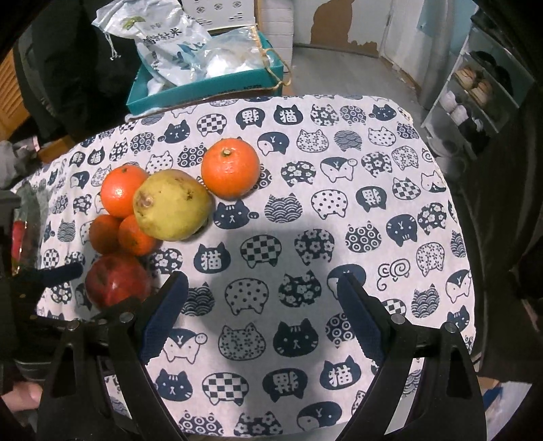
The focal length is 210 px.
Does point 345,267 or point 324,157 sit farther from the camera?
point 324,157
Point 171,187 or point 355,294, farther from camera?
point 171,187
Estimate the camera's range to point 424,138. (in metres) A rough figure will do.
0.76
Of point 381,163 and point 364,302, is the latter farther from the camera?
No.
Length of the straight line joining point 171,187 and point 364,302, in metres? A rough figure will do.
0.16
